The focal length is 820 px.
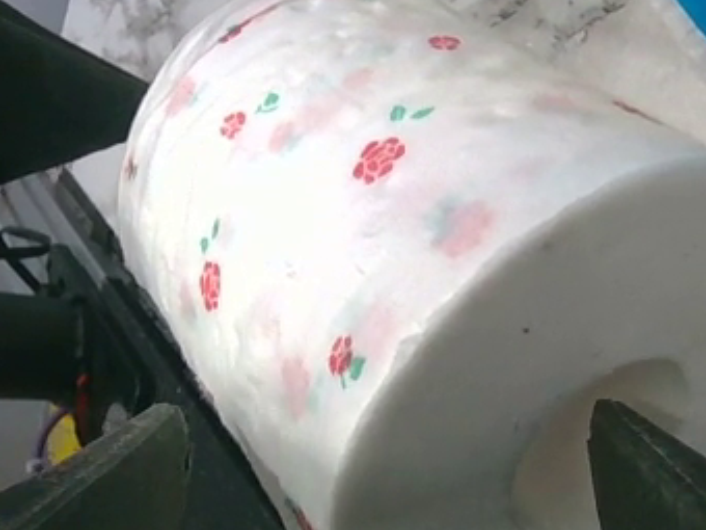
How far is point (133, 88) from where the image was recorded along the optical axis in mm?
239

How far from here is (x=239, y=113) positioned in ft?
0.523

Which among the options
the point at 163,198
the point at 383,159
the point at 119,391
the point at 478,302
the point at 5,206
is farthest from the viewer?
the point at 5,206

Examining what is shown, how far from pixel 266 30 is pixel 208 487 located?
0.252m

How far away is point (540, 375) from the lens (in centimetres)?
11.9

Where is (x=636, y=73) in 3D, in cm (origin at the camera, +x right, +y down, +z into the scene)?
(7.4, -5.0, 21.0)

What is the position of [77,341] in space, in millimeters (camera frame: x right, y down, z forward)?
(-161, 46, 490)

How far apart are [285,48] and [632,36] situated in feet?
0.331

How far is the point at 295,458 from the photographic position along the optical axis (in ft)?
0.400

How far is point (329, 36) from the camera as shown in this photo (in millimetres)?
161

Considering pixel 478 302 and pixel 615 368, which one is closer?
pixel 478 302

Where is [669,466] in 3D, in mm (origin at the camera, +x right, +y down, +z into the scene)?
(41, 26, 102)

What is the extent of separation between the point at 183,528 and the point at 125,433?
0.914ft

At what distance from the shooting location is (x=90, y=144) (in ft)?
0.820

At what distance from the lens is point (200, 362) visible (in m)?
0.158

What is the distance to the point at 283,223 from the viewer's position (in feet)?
0.446

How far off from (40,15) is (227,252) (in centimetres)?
62.0

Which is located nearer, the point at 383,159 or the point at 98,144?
the point at 383,159

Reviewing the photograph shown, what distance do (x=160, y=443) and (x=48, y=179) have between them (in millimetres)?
551

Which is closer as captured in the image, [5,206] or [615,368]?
[615,368]

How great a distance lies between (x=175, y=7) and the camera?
47.5 centimetres

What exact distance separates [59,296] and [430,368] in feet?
1.591

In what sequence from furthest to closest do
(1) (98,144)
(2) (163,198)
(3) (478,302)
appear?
(1) (98,144)
(2) (163,198)
(3) (478,302)
